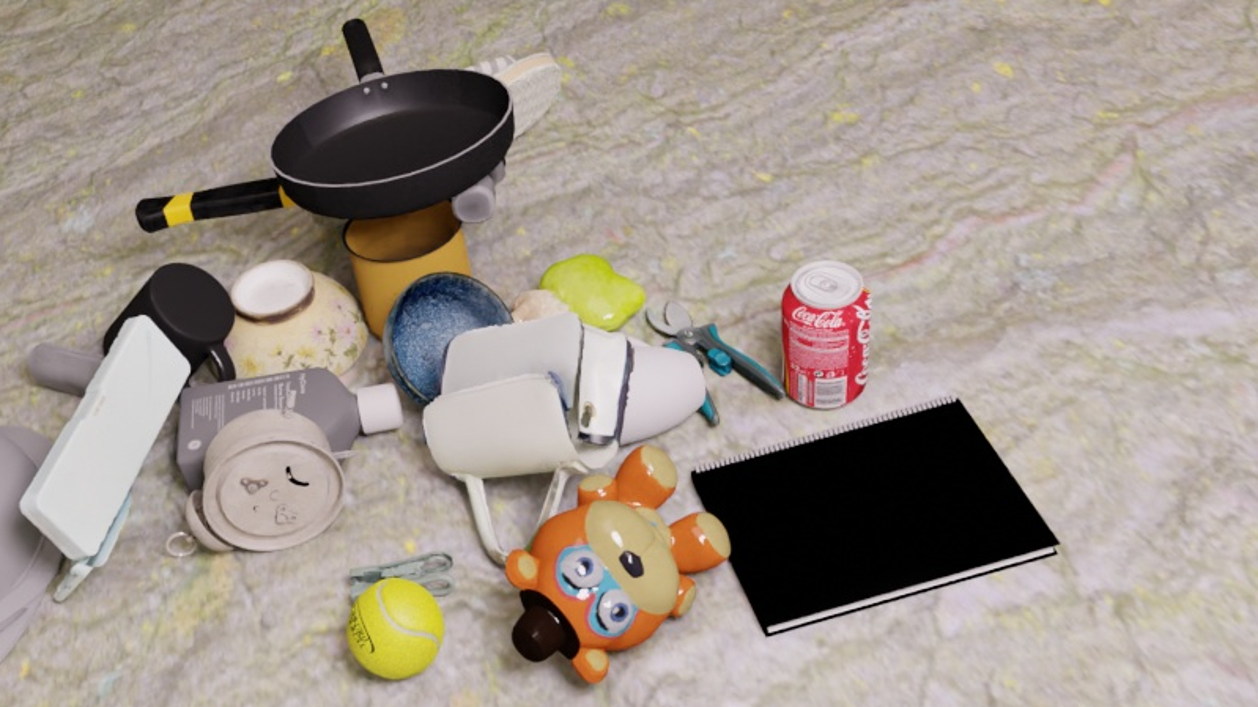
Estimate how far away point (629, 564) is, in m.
0.916
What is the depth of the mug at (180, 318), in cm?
119.4
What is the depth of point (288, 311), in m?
1.198
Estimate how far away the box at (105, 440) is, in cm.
109.5
